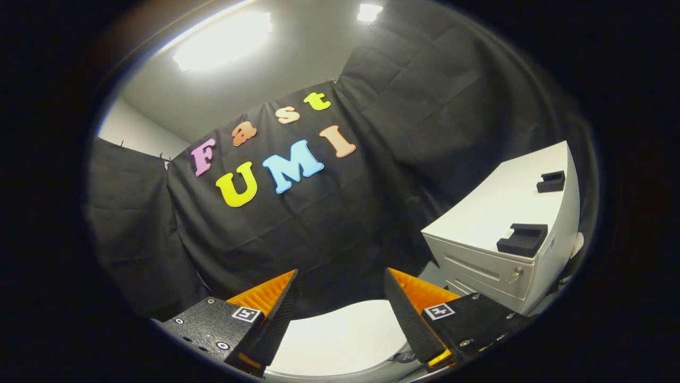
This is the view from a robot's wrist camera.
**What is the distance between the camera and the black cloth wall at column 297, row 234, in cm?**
That's 98.1 cm.

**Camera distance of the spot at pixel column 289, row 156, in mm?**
I'd estimate 1116 mm.

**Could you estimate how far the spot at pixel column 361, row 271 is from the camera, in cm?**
I'd say 97.1 cm.

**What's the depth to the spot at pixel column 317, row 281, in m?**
Somewhere near 0.915 m.

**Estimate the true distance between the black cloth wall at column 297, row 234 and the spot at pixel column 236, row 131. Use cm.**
Estimated: 108.7 cm.

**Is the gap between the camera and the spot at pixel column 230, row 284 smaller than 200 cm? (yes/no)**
Yes

